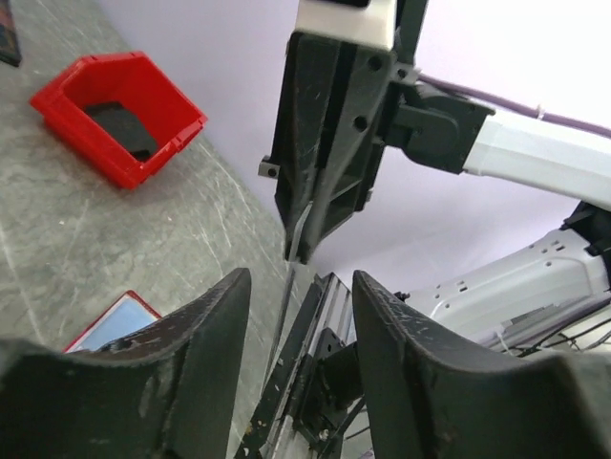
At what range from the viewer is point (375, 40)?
0.687ft

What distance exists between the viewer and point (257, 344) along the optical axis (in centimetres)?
43.5

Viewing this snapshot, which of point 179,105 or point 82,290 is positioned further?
point 179,105

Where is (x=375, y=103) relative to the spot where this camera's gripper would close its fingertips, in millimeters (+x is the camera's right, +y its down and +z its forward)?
(37, -88, 52)

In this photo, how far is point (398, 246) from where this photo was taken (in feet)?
2.343

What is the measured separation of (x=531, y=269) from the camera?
379mm

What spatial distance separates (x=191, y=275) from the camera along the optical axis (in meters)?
0.417

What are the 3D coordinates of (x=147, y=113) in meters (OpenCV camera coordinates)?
(-0.212, -0.160, 0.501)

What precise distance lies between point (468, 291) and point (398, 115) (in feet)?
0.728

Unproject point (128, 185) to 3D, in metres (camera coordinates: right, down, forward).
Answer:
(-0.184, -0.048, 0.388)

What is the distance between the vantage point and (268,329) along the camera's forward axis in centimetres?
47.1

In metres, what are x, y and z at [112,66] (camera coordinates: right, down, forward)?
(-0.218, -0.187, 0.419)

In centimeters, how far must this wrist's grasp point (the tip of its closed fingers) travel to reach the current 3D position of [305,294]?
47.4

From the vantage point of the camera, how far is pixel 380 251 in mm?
726

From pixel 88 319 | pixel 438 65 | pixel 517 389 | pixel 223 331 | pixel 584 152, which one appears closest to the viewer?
pixel 517 389

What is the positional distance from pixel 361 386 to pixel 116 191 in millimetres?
360

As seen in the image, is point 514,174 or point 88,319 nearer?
point 88,319

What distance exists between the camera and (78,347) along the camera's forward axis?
0.858ft

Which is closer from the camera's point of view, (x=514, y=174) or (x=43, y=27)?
(x=514, y=174)

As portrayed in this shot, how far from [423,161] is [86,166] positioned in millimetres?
339

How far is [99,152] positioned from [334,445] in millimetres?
402

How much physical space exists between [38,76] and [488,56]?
24.02 inches

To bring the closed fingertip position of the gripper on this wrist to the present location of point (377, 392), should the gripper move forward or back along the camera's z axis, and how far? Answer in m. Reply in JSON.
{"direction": "back", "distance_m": 0.051}

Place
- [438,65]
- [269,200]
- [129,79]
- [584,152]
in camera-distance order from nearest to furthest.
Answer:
[584,152], [129,79], [438,65], [269,200]

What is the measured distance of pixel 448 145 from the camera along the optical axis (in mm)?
291

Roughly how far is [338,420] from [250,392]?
135 mm

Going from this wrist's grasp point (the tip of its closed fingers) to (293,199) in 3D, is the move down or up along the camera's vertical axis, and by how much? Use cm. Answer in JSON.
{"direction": "up", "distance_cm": 3.5}
